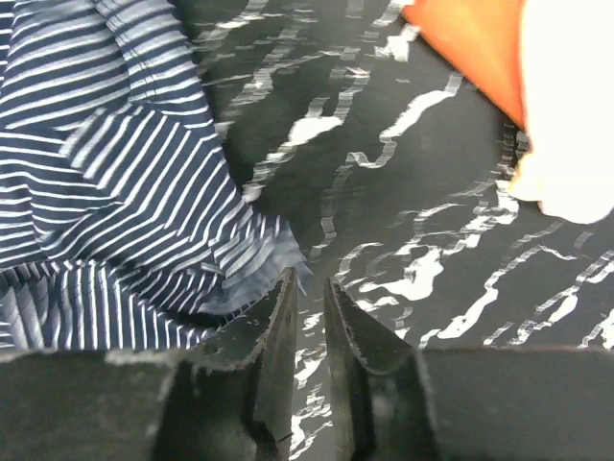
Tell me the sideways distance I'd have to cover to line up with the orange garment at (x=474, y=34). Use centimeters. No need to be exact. Right: 10 cm.
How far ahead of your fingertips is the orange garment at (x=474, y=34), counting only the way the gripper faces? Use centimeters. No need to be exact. 15 cm.
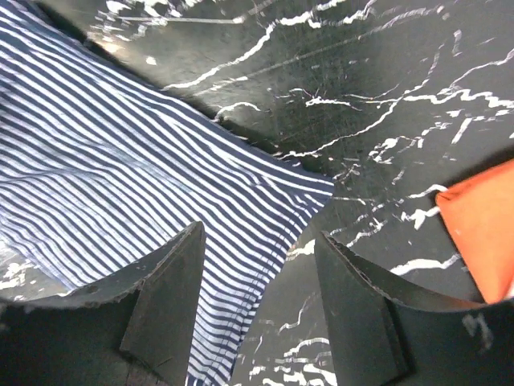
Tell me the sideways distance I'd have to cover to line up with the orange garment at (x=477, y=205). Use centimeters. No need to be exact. Right: 14 cm.
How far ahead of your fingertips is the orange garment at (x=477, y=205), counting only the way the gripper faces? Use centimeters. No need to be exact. 4 cm.
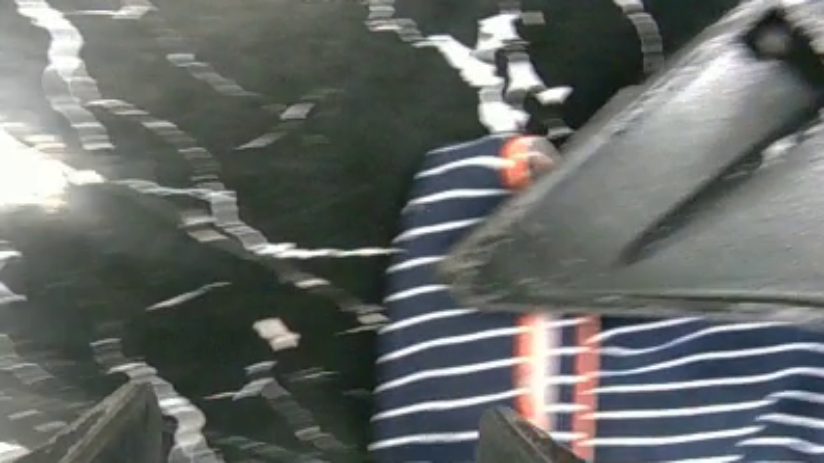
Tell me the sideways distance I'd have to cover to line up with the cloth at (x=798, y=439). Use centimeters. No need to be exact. Right: 12 cm.
